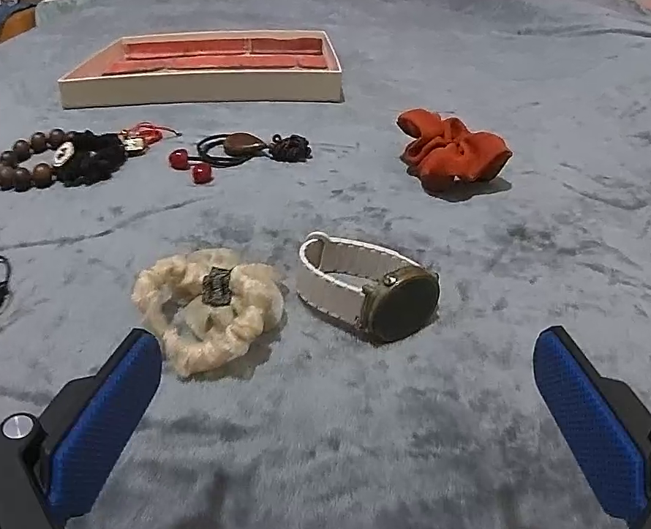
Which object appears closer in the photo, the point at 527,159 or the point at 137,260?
the point at 137,260

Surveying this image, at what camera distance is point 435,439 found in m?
0.185

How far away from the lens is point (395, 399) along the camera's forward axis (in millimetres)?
201

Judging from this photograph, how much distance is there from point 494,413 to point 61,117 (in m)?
0.499

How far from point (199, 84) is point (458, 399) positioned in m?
0.406

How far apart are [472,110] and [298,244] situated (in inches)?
12.76

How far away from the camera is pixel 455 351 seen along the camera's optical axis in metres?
0.227

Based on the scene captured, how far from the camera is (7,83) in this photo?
20.74 inches

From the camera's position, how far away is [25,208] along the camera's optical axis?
29.0cm

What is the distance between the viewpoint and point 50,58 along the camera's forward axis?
24.68 inches

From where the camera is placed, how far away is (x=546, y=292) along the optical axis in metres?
0.263

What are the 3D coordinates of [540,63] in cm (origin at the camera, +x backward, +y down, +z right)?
(-65.3, -33.5, 36.9)

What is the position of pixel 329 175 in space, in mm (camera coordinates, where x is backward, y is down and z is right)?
(-349, -69, 3)

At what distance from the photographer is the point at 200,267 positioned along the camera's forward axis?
23.6 cm

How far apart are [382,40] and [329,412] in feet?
2.376

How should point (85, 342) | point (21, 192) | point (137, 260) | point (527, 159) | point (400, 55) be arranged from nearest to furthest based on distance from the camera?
point (85, 342)
point (137, 260)
point (21, 192)
point (527, 159)
point (400, 55)

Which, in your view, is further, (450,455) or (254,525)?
(450,455)

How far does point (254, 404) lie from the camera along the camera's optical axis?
0.191 m

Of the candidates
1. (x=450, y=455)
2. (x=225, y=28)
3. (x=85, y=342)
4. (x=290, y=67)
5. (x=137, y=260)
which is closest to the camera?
(x=450, y=455)

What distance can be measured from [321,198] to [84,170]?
0.189 meters

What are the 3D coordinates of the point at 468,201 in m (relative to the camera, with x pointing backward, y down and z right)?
(-0.331, -0.047, 0.109)

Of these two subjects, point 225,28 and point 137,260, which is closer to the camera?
point 137,260

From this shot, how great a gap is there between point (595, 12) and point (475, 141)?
2.310ft
